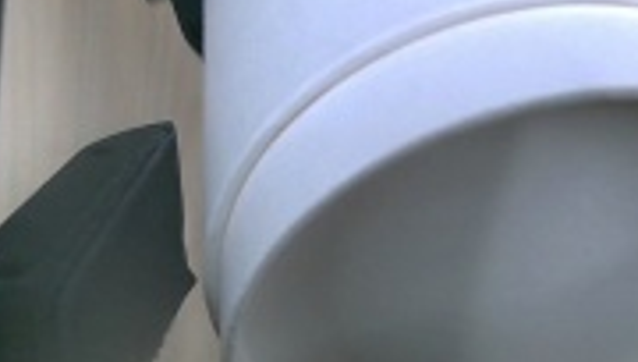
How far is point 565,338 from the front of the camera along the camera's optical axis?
3.21 inches

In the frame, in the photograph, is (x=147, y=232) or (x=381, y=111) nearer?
(x=381, y=111)

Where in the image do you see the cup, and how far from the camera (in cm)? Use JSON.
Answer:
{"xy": [529, 282], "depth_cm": 7.8}

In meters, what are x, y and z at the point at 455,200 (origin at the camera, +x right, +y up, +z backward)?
(0.013, -0.002, -0.073)

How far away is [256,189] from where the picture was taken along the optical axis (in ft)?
0.219

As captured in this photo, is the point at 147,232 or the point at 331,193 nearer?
the point at 331,193

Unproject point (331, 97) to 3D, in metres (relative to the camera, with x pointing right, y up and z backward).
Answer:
(0.001, 0.007, -0.064)

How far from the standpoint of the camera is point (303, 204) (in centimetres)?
6.2

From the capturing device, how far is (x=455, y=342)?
8.2 centimetres

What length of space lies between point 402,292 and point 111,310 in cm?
2.8

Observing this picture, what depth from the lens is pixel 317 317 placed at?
0.258ft

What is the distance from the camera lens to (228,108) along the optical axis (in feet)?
0.242

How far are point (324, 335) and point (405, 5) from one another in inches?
1.37

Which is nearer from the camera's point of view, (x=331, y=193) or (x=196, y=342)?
(x=331, y=193)

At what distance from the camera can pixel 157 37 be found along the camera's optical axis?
277mm

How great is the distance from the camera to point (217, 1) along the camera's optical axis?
87 millimetres

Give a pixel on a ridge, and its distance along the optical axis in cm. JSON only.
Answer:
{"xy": [494, 5], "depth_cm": 6.2}
